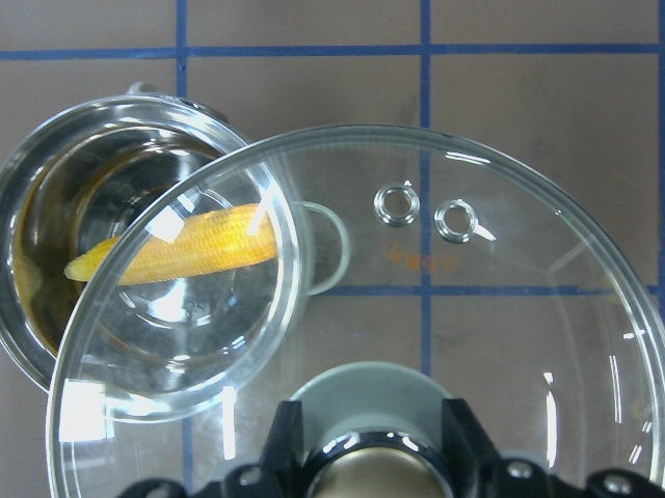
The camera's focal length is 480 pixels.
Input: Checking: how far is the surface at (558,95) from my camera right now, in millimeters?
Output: 468 millimeters
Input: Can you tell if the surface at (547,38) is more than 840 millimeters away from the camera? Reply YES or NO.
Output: NO
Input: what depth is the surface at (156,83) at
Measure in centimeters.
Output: 47.5 centimeters
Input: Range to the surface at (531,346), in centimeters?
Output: 48.4 centimeters
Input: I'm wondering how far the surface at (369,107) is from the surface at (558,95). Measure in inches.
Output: 7.3 inches
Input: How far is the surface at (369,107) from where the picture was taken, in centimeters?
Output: 47.2 centimeters
